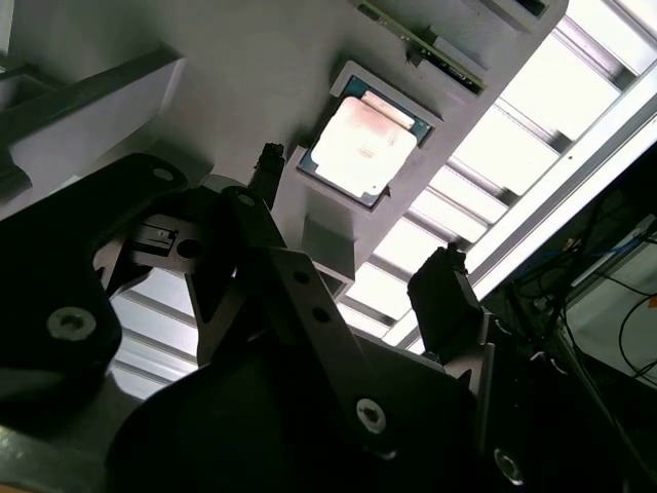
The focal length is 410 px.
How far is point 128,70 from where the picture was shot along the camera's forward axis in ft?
0.527

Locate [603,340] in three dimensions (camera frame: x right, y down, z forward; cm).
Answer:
(88.6, 30.7, 129.2)

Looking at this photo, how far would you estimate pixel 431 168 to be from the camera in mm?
225

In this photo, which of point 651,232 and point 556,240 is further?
point 556,240

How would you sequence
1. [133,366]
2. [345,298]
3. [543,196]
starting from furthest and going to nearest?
[133,366]
[345,298]
[543,196]

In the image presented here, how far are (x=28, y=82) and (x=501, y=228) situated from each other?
0.882 feet

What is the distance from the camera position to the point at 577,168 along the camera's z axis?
0.755 ft

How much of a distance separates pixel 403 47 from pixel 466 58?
32 millimetres

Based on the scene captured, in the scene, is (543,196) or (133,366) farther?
(133,366)

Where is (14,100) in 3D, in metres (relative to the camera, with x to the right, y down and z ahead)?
(-0.148, -0.069, 0.192)

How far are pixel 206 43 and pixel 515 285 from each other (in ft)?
3.950

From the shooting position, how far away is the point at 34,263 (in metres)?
0.066

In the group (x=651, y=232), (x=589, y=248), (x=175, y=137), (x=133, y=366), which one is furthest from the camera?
(x=589, y=248)

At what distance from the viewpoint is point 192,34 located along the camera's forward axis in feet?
0.629

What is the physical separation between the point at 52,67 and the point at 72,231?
179 millimetres

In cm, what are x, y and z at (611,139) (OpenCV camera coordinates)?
(15.6, -5.8, 22.0)

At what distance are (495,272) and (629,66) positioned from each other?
13.5cm

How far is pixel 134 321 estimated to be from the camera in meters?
0.308

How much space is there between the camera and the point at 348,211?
241 millimetres

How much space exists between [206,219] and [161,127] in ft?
0.448

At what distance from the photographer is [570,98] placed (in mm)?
209

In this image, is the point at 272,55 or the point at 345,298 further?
the point at 345,298

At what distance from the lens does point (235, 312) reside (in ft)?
0.312
